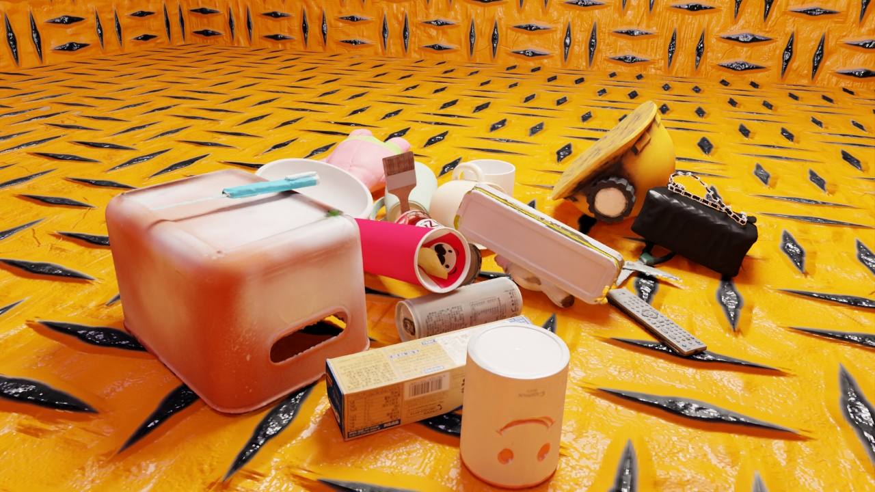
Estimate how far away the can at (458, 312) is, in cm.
68.9
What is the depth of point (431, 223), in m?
0.780
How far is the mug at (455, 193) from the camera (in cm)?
90.6
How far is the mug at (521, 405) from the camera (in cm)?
50.6
